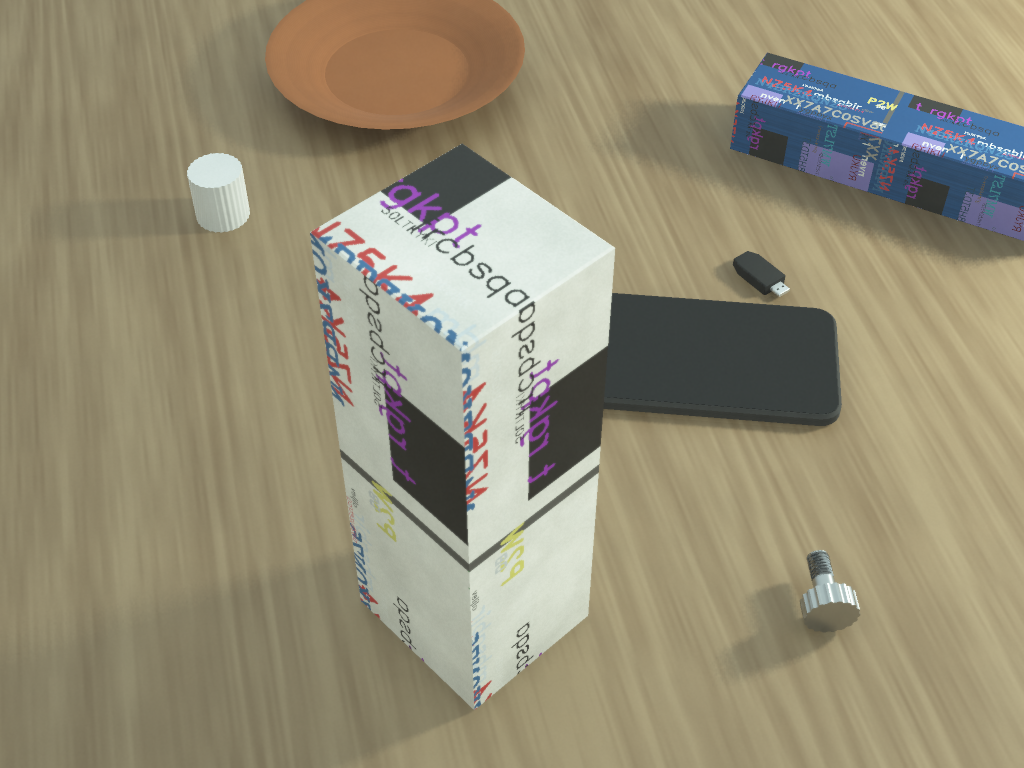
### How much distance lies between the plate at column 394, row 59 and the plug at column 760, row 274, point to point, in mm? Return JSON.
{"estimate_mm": 282}

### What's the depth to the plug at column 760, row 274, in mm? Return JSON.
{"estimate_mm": 756}

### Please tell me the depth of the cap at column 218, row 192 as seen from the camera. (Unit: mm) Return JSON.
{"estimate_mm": 767}

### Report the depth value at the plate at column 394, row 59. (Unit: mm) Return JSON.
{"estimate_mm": 889}

